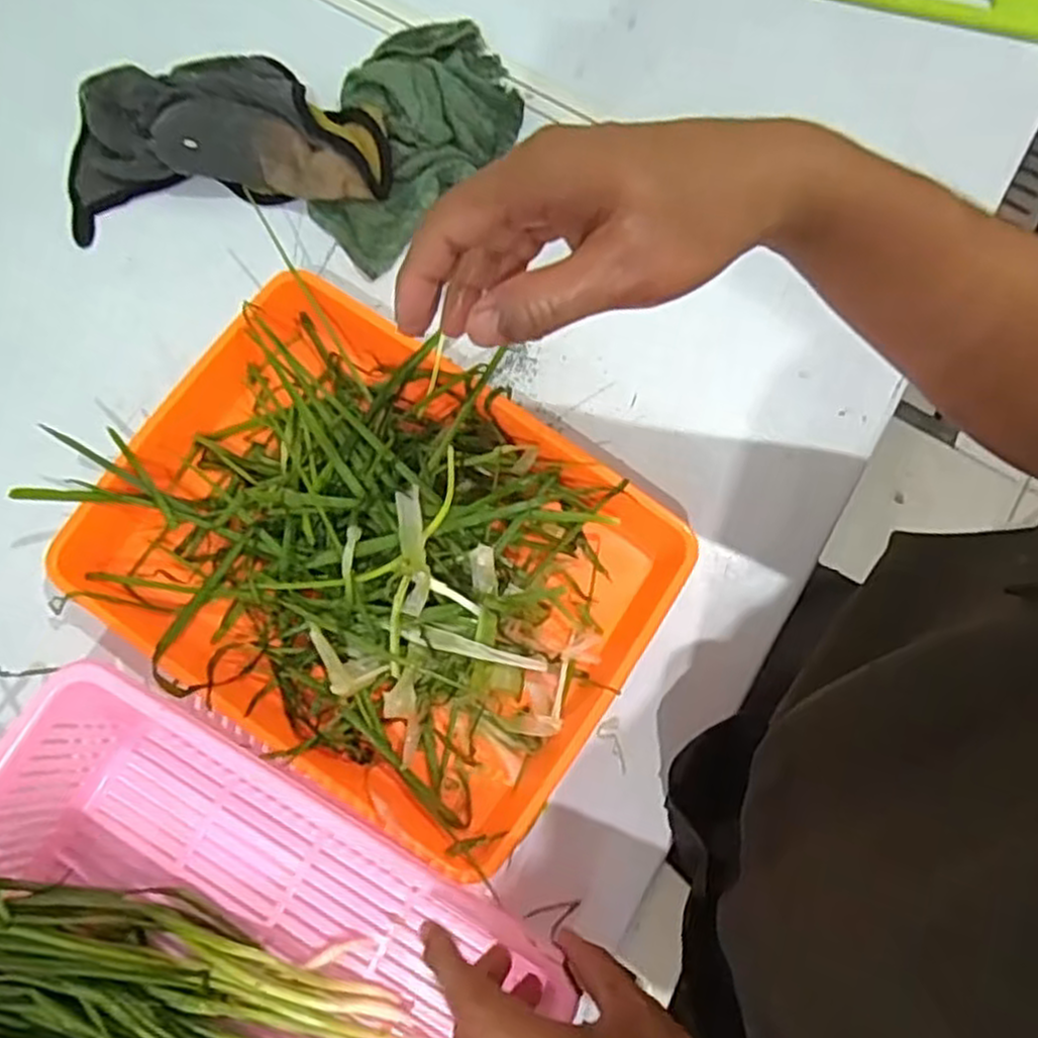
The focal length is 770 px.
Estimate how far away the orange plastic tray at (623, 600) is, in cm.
46.1
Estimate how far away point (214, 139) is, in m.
0.52
